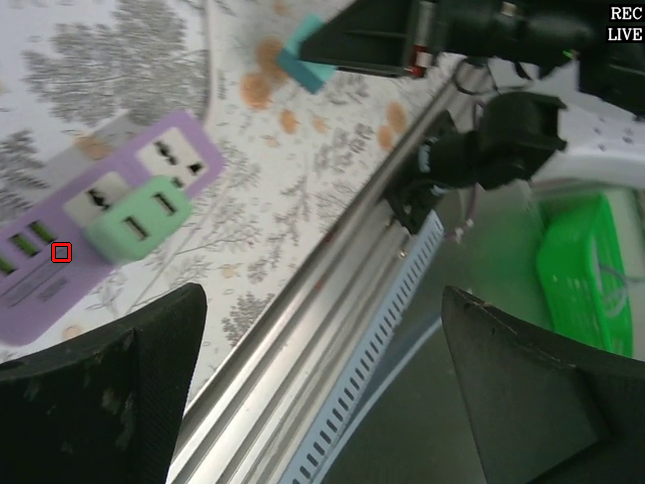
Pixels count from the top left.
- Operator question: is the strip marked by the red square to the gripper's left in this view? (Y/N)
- Y.
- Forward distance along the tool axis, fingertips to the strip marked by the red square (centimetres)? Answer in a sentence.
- That'd be 4.0 cm.
